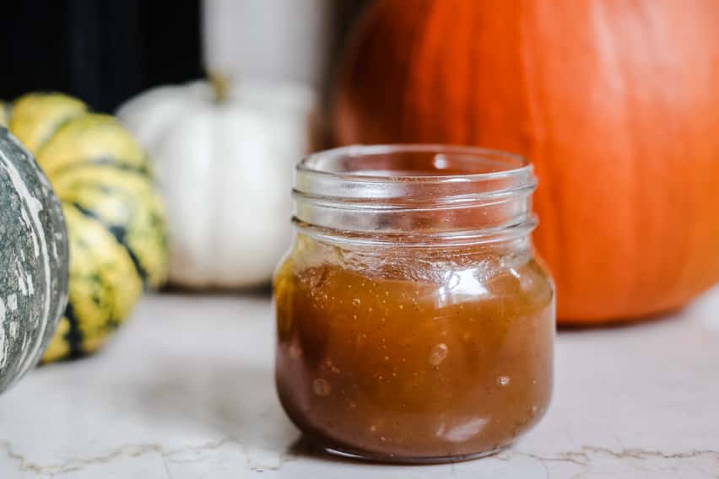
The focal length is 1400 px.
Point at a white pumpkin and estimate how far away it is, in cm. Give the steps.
Position in the image: (223, 174)
Endpoints: (219, 81), (229, 287)
Span in pixels = sqrt((229 - 219)^2 + (287 - 81)^2) = 206 px
Physical span: about 8.9 cm
Depth = focal length * physical span / span in pixels = 1400 * 8.9 / 206 = 60.5 cm
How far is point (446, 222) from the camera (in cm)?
43.1
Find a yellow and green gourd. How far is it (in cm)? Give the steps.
Position in the image: (94, 212)
Endpoints: (61, 94), (121, 321)
Span in pixels = sqrt((121 - 61)^2 + (321 - 94)^2) = 235 px
Physical span: about 9.0 cm
Depth = focal length * physical span / span in pixels = 1400 * 9.0 / 235 = 53.6 cm
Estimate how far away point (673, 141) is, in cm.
51.5
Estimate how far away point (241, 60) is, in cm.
75.0
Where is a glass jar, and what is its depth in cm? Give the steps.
Position in the image: (414, 302)
Endpoints: (412, 144), (414, 460)
Span in pixels = sqrt((414 - 412)^2 + (460 - 144)^2) = 316 px
Physical span: about 9.6 cm
Depth = focal length * physical span / span in pixels = 1400 * 9.6 / 316 = 42.5 cm
